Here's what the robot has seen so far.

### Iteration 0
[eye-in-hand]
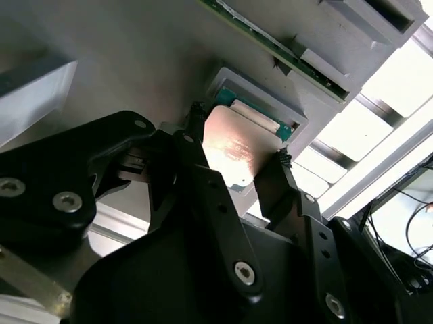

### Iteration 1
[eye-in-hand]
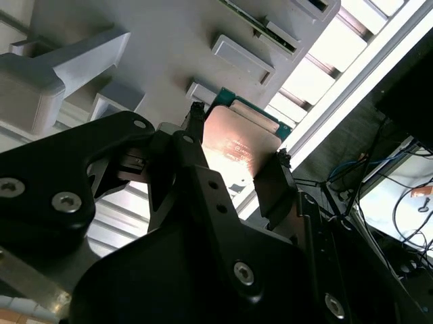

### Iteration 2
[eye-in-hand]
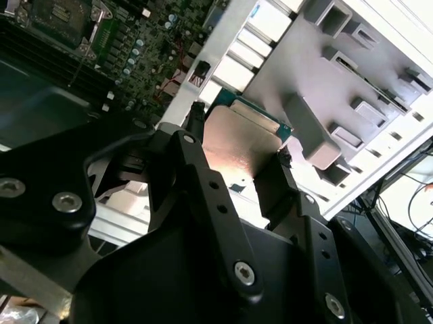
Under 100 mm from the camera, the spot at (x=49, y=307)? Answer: yes
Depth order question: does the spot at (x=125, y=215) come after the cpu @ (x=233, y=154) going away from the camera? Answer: yes
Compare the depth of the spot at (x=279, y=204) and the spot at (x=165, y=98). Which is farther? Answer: the spot at (x=165, y=98)
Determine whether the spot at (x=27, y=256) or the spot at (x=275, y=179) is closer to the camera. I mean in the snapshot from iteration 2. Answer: the spot at (x=27, y=256)
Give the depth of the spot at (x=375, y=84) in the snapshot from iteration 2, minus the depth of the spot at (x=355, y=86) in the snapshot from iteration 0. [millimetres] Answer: 244 mm
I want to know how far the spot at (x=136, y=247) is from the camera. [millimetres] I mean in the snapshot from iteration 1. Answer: 65 mm
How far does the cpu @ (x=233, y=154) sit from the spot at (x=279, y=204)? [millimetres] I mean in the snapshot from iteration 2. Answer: 37 mm
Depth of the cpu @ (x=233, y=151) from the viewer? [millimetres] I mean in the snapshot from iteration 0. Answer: 145 mm
